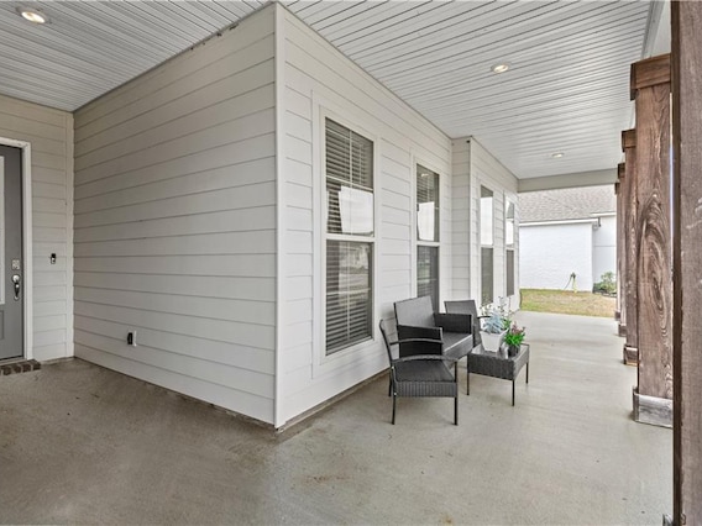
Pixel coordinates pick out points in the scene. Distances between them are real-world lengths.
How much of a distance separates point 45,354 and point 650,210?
257 inches

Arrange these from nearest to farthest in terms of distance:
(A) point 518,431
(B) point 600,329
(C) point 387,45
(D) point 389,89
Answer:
(A) point 518,431
(C) point 387,45
(D) point 389,89
(B) point 600,329

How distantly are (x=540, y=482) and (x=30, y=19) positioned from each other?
16.1 ft

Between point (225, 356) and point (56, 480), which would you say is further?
point (225, 356)

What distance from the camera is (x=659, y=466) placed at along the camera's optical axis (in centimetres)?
226

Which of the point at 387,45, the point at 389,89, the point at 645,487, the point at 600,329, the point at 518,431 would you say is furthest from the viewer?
the point at 600,329

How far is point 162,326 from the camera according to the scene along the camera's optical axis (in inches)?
145

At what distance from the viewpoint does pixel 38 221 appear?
4.58 metres

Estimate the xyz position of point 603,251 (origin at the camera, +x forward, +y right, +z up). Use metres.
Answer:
(12.91, 9.04, 0.42)

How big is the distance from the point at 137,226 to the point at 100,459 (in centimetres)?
232

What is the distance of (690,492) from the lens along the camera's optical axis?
1070 millimetres

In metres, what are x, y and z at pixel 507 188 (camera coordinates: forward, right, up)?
(7.99, 3.43, 1.64)

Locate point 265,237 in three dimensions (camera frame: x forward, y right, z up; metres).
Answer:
(2.84, -0.65, 0.19)

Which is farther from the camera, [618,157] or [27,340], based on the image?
[618,157]

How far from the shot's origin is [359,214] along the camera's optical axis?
12.4ft

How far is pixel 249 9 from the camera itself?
2.81m

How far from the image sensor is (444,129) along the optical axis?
5478mm

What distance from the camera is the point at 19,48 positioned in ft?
11.2

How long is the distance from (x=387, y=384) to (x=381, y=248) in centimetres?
144

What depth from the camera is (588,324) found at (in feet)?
22.7

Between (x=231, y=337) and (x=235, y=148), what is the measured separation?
1.54m

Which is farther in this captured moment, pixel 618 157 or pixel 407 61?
pixel 618 157

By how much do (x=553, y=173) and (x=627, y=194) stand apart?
354 centimetres
